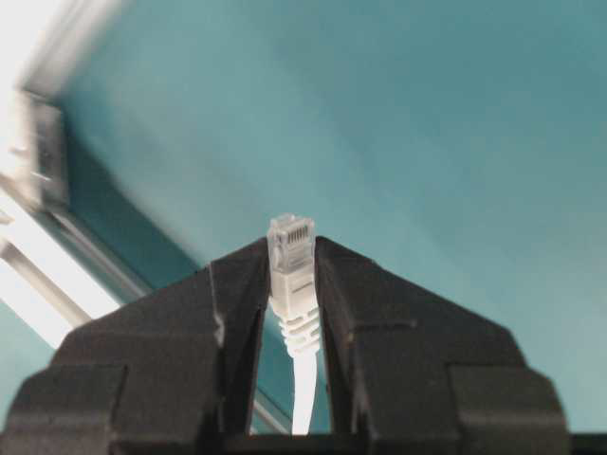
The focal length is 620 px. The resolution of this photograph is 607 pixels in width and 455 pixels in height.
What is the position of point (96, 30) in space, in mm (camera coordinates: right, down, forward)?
(-74, -74, 223)

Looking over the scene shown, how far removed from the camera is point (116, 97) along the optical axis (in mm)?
239

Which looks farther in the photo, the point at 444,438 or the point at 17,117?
the point at 17,117

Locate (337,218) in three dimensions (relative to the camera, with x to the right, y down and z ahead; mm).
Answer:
(14, -7, 229)

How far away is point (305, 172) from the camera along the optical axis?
23.0 centimetres

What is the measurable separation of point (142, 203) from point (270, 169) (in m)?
0.052

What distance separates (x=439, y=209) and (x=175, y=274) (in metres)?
0.103

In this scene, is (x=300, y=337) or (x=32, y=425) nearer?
(x=32, y=425)

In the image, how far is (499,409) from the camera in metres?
0.071

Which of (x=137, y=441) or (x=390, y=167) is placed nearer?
(x=137, y=441)

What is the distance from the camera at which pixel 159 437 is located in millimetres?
67

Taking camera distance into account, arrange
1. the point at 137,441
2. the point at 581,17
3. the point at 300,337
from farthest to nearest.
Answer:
the point at 581,17, the point at 300,337, the point at 137,441

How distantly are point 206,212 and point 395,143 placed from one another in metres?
0.076

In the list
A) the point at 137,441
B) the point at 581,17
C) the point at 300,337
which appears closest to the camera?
the point at 137,441

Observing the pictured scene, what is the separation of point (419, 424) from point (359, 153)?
166 millimetres

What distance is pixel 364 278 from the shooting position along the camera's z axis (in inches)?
4.36

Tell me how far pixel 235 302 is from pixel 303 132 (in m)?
0.141

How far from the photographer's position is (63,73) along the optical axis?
22.8 centimetres

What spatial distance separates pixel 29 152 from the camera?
218 mm

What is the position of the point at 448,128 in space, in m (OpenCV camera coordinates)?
(0.053, -0.039, 0.222)

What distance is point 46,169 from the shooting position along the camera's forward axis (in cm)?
22.4

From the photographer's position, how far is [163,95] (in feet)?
0.775
